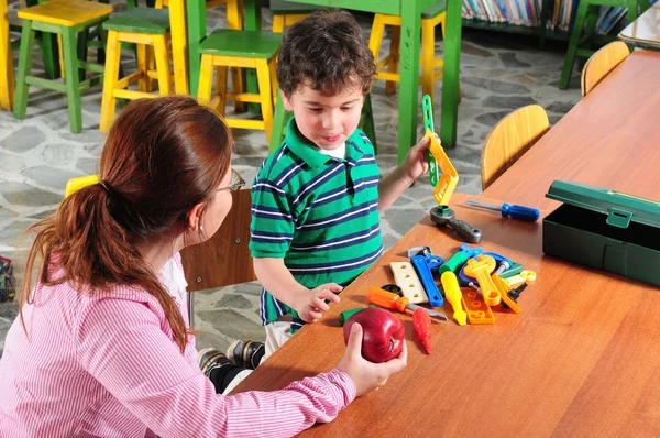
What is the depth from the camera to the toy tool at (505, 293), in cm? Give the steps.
Opposite edges: (496, 273), (514, 312)
True size across the line of sight ~ 7.7 cm
Apparent size = sqrt((514 - 496)**2 + (312 - 273)**2) = 43 px
Focal length ~ 920 px
Distance from the camera = focal length * true size / apparent size = 920 * 7.7 / 43 = 164.7 cm
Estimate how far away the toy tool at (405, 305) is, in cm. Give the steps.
Opposite edges: (368, 292), (447, 320)
True size across the line of sight ~ 15.0 cm
Apparent size = sqrt((447 - 368)**2 + (320 - 292)**2) = 84 px
Distance from the camera = focal length * true size / apparent size = 920 * 15.0 / 84 = 164.3 cm
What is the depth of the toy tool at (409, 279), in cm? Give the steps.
Opposite edges: (397, 261), (417, 303)
True size across the line of sight ~ 8.6 cm
Apparent size = sqrt((417 - 397)**2 + (303 - 261)**2) = 47 px
Distance from the camera = focal length * true size / apparent size = 920 * 8.6 / 47 = 168.3 cm
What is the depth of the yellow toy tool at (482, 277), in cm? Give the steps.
Opposite edges: (468, 260), (500, 303)
True size across the line of sight ~ 9.8 cm
Apparent size = sqrt((500 - 468)**2 + (303 - 260)**2) = 54 px
Distance from the camera = focal length * true size / apparent size = 920 * 9.8 / 54 = 167.0 cm
